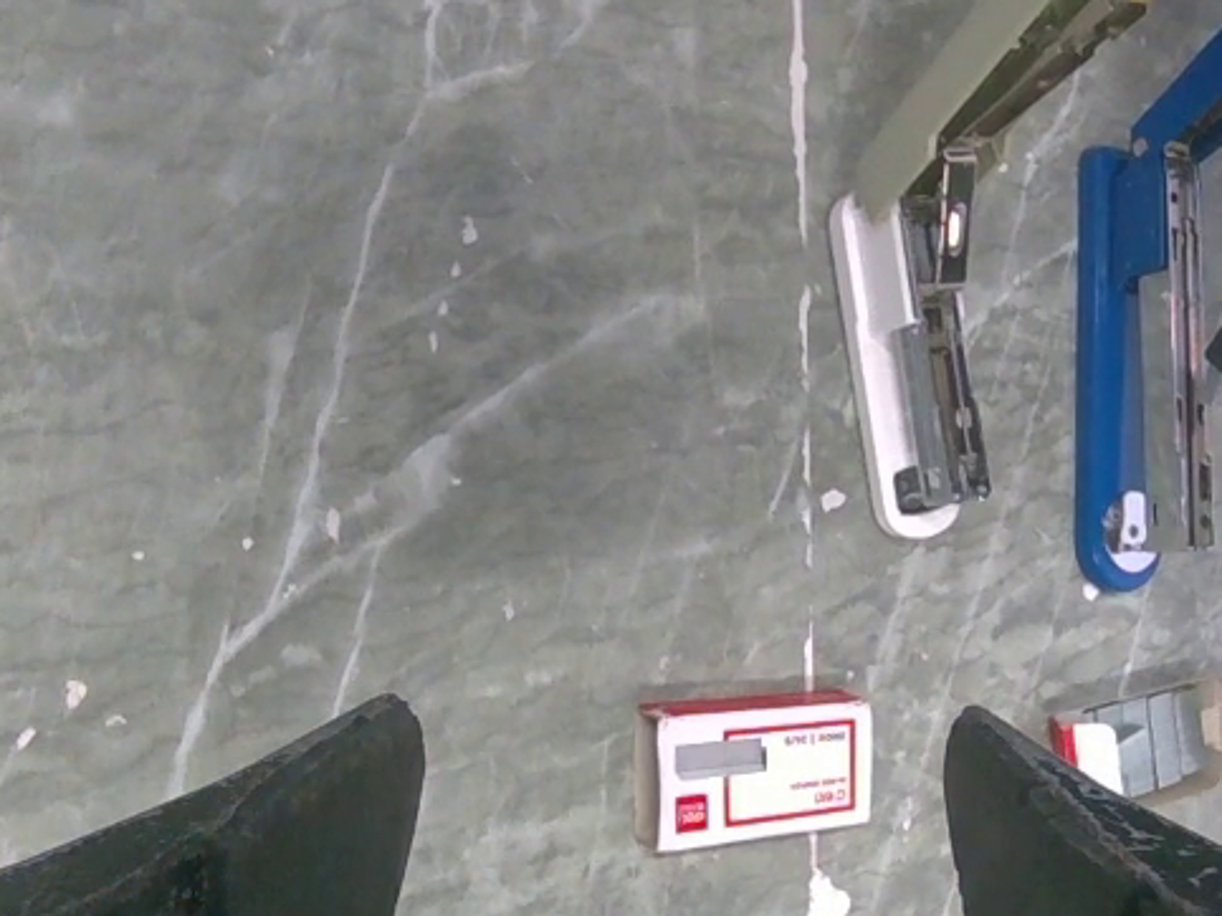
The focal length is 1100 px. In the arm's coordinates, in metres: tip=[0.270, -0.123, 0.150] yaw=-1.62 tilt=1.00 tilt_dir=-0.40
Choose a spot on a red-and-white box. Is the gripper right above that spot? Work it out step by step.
Red-and-white box: at (752, 762)
Spot straight below the gripper: (428, 667)
Error right in the picture ≈ 0.086 m
Error up in the picture ≈ -0.027 m
Picture right, in the arm's axes = (cos(yaw), sin(yaw)) = (cos(-1.62), sin(-1.62)) = (-0.049, -0.999)
Picture up, in the arm's axes = (-sin(yaw), cos(yaw)) = (0.999, -0.049)
Move = error right × picture right + error up × picture up = 0.086 × (-0.049, -0.999) + (-0.027) × (0.999, -0.049) = (-0.031, -0.085) m
Goal = tip + move = (0.270, -0.123) + (-0.031, -0.085) = (0.239, -0.208) m
Distance to move = √((-0.031)² + (-0.085)²) = 0.090 m
Lined up (within 0.02 m)? 0.090 ≥ 0.02, so no
